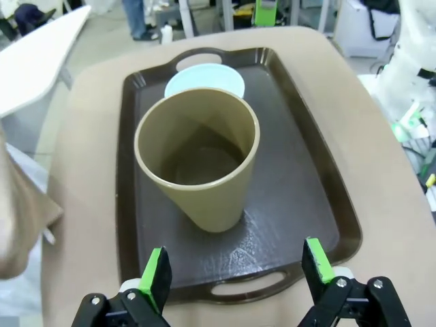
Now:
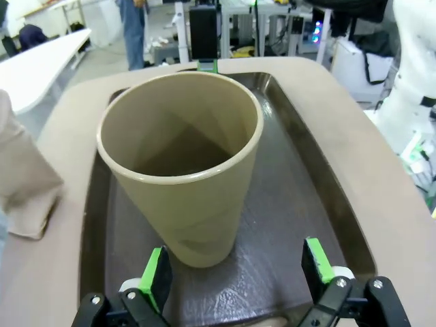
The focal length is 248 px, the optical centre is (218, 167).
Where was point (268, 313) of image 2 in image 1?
[272, 268]
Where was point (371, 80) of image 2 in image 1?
[376, 36]
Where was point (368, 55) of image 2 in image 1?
[373, 12]
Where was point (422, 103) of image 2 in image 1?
[419, 75]
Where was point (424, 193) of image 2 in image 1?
[421, 159]
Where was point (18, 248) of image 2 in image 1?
[57, 230]
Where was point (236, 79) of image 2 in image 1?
[240, 55]
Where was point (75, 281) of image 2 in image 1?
[113, 252]
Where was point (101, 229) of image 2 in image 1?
[131, 206]
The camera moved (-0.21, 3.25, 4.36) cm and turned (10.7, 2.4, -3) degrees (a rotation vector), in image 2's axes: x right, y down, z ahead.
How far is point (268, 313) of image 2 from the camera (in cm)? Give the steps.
Same point in image 1: (272, 268)
Lens distortion: too large to triangulate
Estimated depth ≈ 19.6 cm
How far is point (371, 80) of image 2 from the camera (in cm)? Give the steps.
Same point in image 1: (376, 36)
Lens distortion: too large to triangulate
Estimated depth ≈ 174.9 cm
